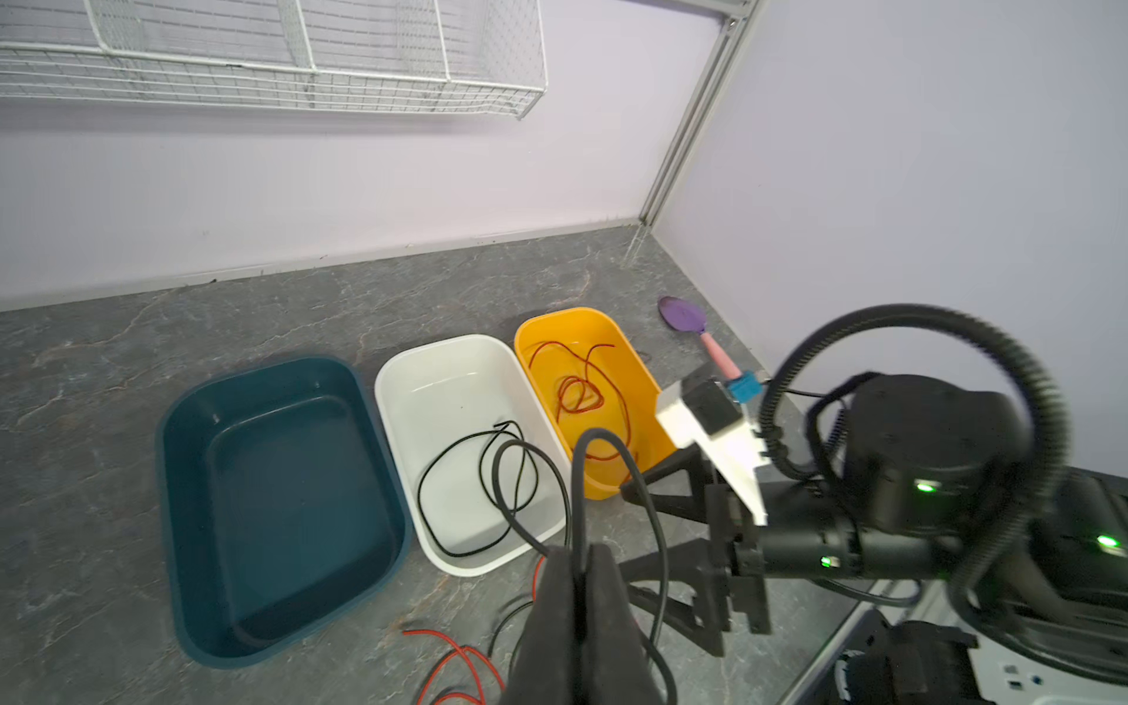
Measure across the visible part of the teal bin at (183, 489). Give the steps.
Actual size: about 23.8 cm
Edge pixels: (243, 372), (307, 632)
Apparent size = sqrt((307 - 243)^2 + (632 - 372)^2) = 268 px
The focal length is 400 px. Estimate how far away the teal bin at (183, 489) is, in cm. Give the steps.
Depth = focal length * actual size / apparent size = 400 * 23.8 / 268 = 35.5 cm
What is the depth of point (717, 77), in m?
0.725
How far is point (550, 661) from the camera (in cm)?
6.2
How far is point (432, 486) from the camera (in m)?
0.442
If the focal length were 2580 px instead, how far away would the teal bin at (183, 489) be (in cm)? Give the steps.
Depth = focal length * actual size / apparent size = 2580 * 23.8 / 268 = 229.1 cm
